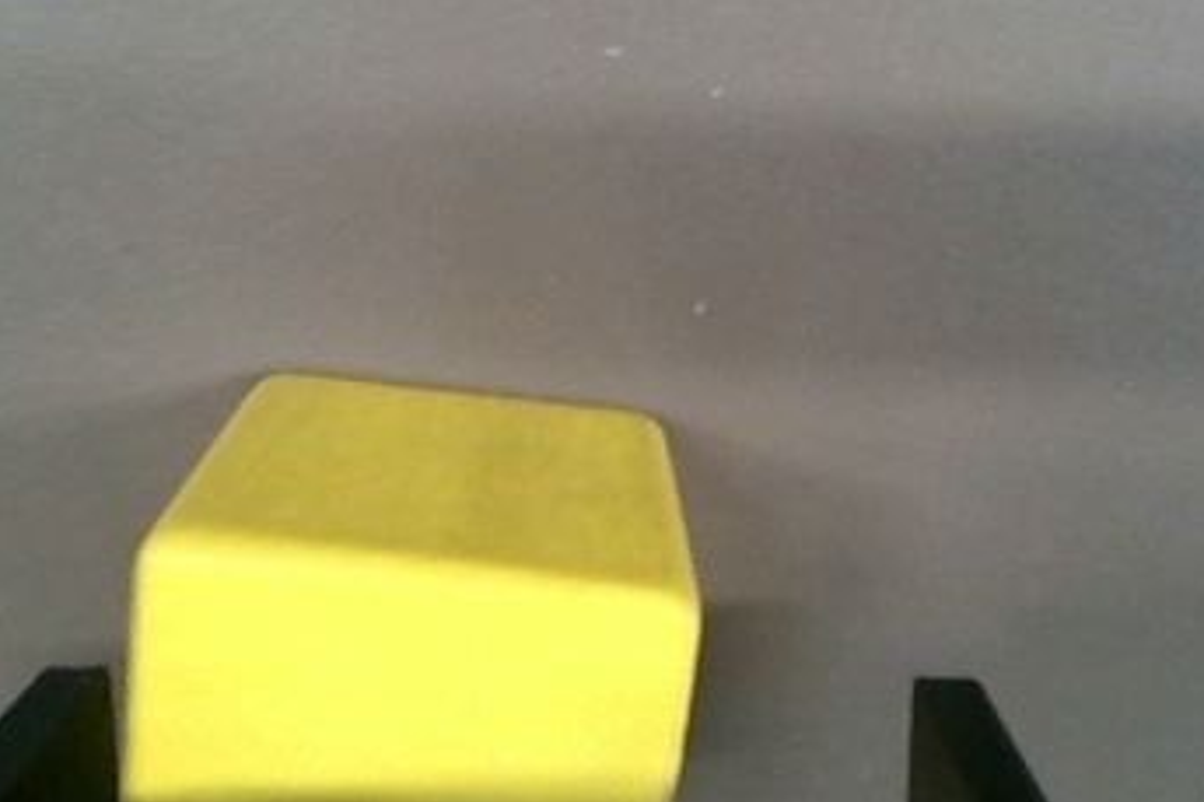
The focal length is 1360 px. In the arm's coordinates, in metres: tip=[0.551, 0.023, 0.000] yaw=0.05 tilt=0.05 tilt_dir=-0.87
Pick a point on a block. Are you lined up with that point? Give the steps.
Block: at (418, 674)
Going straight down, the gripper lands at: (524, 712)
Gap right in the image ≈ -0.008 m
Gap up in the image ≈ 0.027 m
Image right, in the arm's axes = (cos(yaw), sin(yaw)) = (cos(0.05), sin(0.05)) = (0.999, 0.050)
Image up, in the arm's axes = (-sin(yaw), cos(yaw)) = (-0.050, 0.999)
Move = gap right × image right + gap up × image up = -0.008 × (0.999, 0.050) + 0.027 × (-0.050, 0.999) = (-0.009, 0.027) m
Target = tip + move = (0.551, 0.023) + (-0.009, 0.027) = (0.542, 0.050) m
Distance to move = √((-0.009)² + 0.027²) = 0.028 m
Lined up (within 0.02 m)? 0.028 ≥ 0.02, so no
